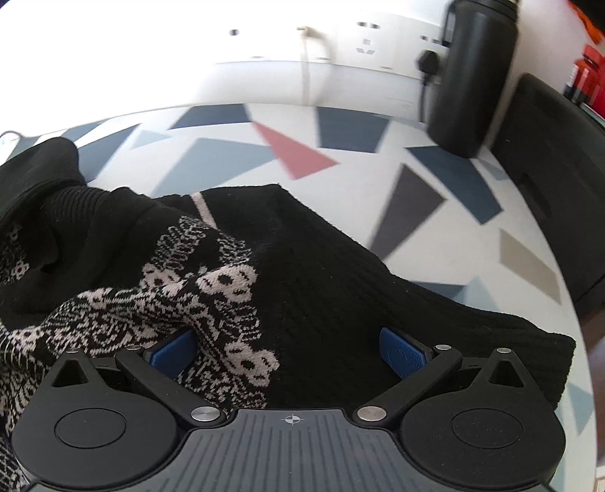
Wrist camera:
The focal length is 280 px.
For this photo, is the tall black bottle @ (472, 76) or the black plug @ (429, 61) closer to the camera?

tall black bottle

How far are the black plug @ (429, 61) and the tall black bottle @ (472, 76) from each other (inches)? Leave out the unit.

3.1

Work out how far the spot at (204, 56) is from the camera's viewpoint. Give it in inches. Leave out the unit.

12.2

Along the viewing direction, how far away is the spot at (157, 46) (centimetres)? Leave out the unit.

29.0

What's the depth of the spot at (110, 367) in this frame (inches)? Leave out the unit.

2.8

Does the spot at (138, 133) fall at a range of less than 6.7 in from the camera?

no

